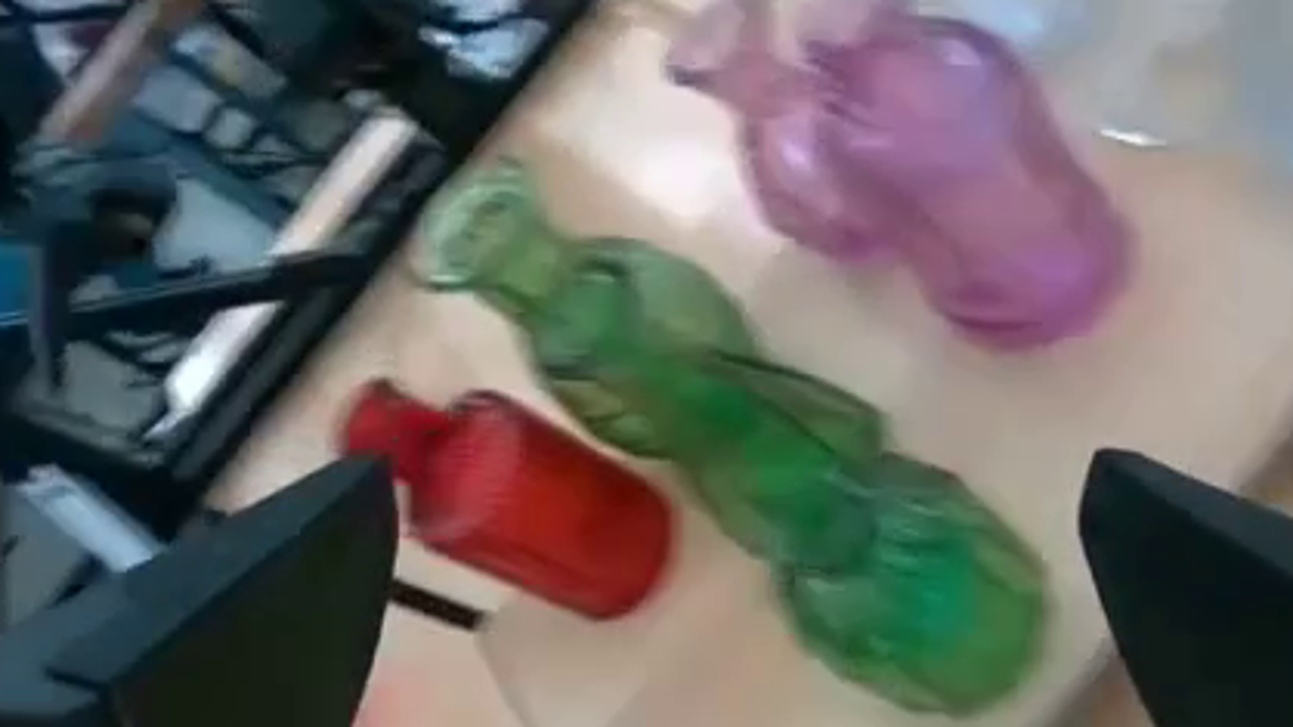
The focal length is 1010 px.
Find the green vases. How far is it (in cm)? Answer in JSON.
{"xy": [898, 580], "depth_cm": 26.3}
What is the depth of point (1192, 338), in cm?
29.6
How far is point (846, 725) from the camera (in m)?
0.306
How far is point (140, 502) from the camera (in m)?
0.710
